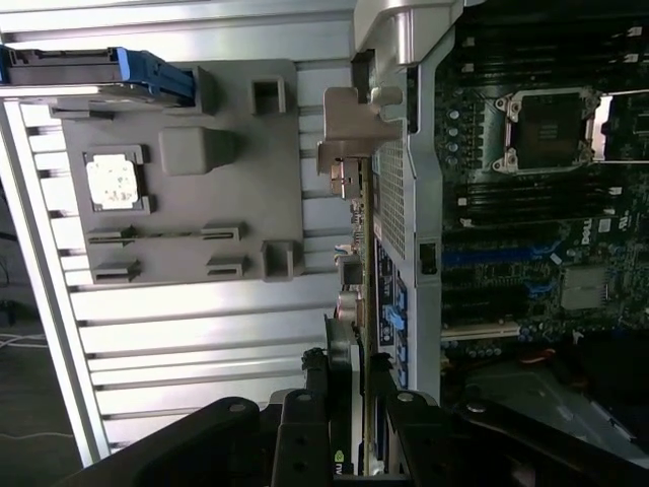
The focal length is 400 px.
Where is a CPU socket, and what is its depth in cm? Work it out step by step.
Pixel: (549, 122)
Edges: (505, 131), (592, 131)
Span in pixels = 592 - 505 = 87 px
Actual span ≈ 8.1 cm
Distance from the camera = focal length * actual span / span in pixels = 400 * 8.1 / 87 = 37.2 cm
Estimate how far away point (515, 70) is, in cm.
35.3
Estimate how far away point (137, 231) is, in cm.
39.5
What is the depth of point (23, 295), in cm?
130.2
